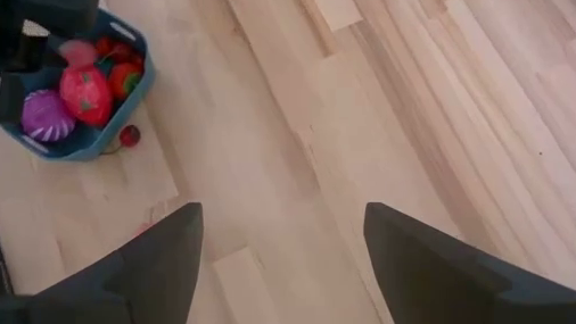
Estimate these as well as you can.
nearer to lens (point (x=206, y=235) / point (x=395, y=3)): Point (x=206, y=235).
z offset point (x=101, y=188) from point (x=27, y=146): 5.7 cm.
depth excess of point (x=72, y=255) over point (x=196, y=258): 27.4 cm.
